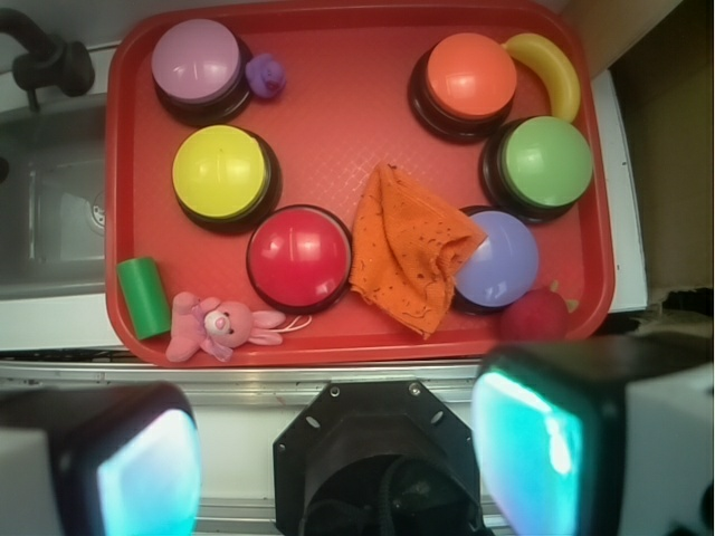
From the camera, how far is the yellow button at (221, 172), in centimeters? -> It's roughly 27.0 centimeters from the lens.
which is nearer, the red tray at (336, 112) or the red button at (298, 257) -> The red button is nearer the lens.
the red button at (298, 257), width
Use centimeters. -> Maybe 7.7 centimeters.
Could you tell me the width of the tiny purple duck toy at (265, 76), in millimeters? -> 29 millimeters wide.
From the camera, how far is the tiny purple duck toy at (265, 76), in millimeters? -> It's 281 millimeters away.
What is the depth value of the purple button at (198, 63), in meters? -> Its depth is about 0.275 meters.
